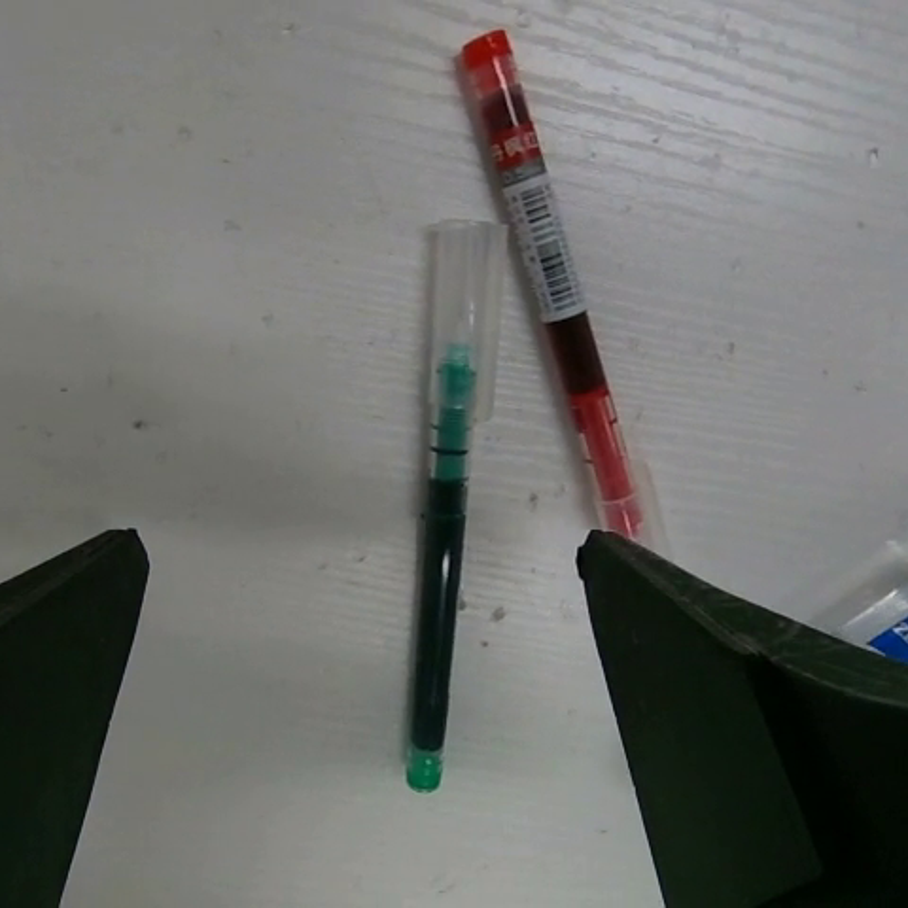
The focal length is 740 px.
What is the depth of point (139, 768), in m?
0.192
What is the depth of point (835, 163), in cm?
16.0
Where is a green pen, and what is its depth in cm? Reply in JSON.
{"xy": [471, 250], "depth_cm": 15.9}
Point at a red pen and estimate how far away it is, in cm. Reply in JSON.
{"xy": [488, 65], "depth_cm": 14.5}
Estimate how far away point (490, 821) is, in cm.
20.4
